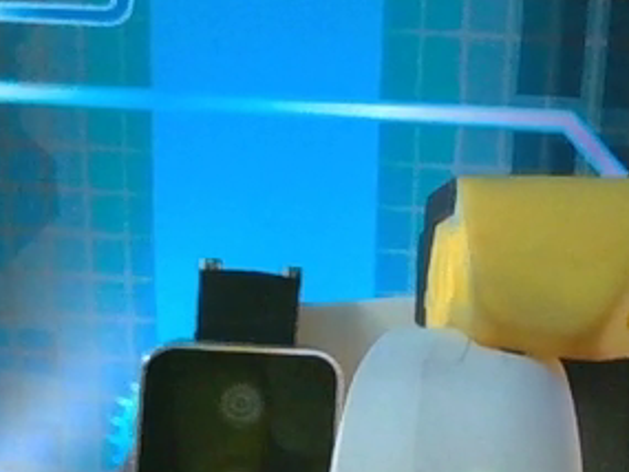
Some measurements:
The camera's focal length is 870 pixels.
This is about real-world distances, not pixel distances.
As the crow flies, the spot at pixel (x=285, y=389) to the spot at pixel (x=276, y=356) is 0.007 metres.
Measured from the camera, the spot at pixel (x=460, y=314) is 0.106 metres away.
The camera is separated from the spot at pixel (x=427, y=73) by 0.699 metres.
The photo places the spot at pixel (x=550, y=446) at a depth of 0.085 metres.
